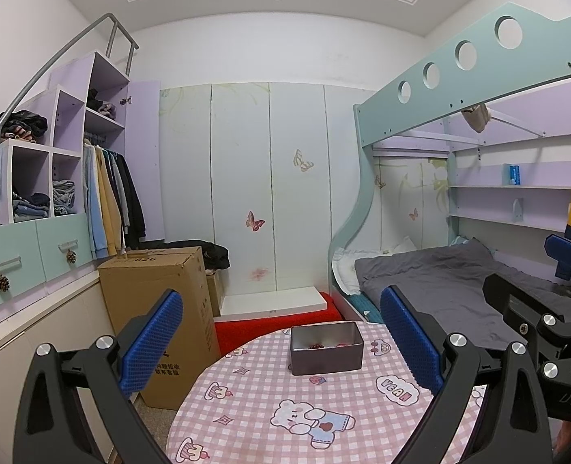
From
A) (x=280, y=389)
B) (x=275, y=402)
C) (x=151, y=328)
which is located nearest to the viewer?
(x=151, y=328)

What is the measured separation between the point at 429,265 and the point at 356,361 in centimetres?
123.5

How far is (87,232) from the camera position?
91.9cm

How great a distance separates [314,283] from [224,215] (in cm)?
78.0

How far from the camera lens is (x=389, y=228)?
1.759 metres

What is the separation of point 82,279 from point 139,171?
821 millimetres

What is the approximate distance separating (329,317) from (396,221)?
34.83 inches

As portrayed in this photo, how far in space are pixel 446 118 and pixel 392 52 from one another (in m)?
0.747

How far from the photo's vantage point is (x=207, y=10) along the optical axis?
1.306m

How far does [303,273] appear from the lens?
5.657 ft

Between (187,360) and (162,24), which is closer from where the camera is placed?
(187,360)

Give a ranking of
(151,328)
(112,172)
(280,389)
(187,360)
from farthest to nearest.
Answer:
(112,172) > (187,360) > (280,389) > (151,328)

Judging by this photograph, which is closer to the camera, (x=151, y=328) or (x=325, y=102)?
(x=151, y=328)

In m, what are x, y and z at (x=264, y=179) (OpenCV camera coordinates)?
(-0.135, -0.339, 1.597)

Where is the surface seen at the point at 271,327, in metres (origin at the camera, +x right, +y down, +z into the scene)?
(-0.076, 0.547, 1.357)

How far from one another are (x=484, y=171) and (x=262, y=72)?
178.9 centimetres

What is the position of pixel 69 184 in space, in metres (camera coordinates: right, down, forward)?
(-1.020, -0.205, 0.841)

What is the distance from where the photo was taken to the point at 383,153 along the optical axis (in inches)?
64.86

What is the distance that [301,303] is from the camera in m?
1.471

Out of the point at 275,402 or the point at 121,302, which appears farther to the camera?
the point at 121,302

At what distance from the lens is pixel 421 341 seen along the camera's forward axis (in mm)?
71

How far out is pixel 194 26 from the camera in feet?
4.493

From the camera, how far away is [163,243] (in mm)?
1491
